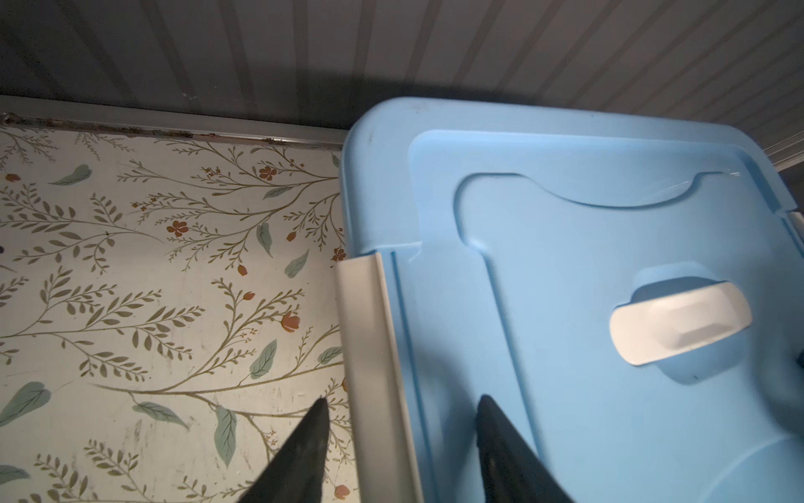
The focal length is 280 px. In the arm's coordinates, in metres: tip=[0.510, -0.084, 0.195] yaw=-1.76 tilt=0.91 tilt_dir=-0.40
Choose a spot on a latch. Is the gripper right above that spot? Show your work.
Latch: pixel (365, 331)
Where the gripper would land: (400, 414)
Offset right in the picture ≈ -0.013 m
Offset up in the picture ≈ 0.024 m
Picture right, in the arm's axes = (cos(yaw), sin(yaw)) = (cos(-1.76), sin(-1.76)) = (-0.188, -0.982)
Picture up, in the arm's axes = (-sin(yaw), cos(yaw)) = (0.982, -0.188)
Move = offset right × picture right + offset up × picture up = -0.013 × (-0.188, -0.982) + 0.024 × (0.982, -0.188) = (0.026, 0.008) m
Target = tip + move = (0.510, -0.084) + (0.026, 0.008) = (0.536, -0.076) m
Length of the move = √(0.026² + 0.008²) = 0.027 m
Lined up (within 0.02 m)? 0.027 ≥ 0.02, so no
